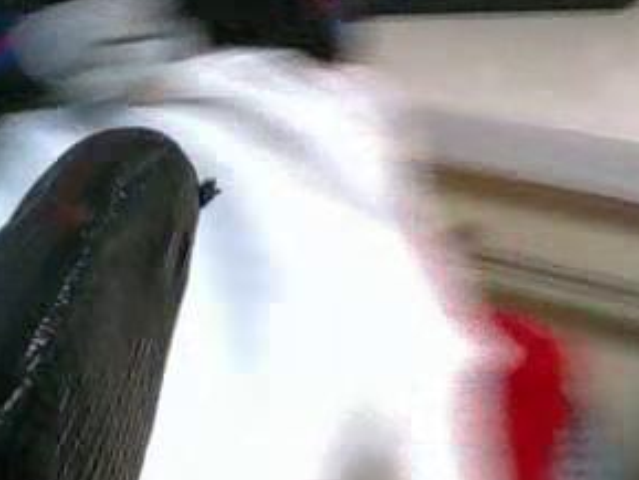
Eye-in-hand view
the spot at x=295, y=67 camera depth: 28.2 centimetres
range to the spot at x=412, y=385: 23.9 centimetres
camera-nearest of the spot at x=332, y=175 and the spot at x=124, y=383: The spot at x=124, y=383
